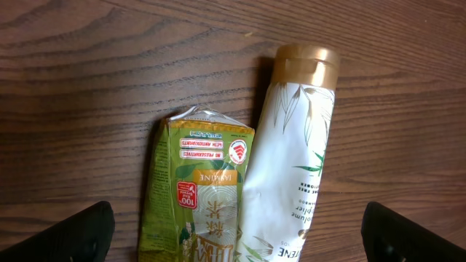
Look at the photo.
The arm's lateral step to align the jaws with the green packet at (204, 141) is 1.5 centimeters left.
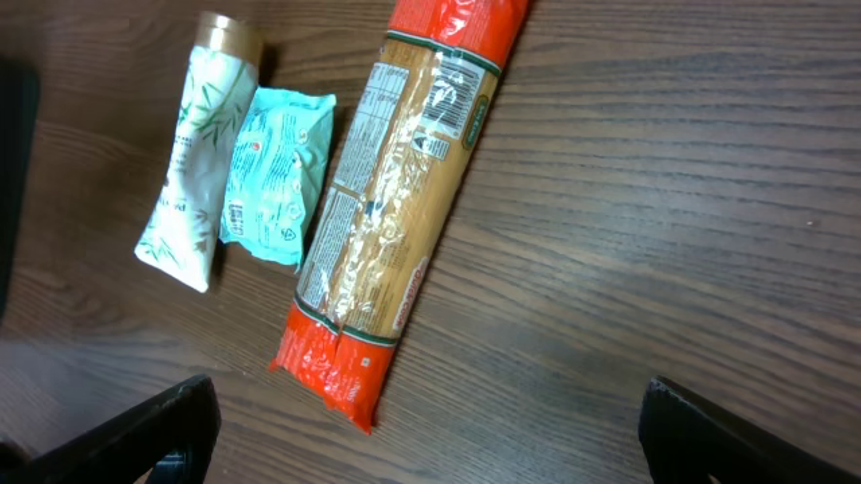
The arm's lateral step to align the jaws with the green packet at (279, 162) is 10.8 centimeters left.
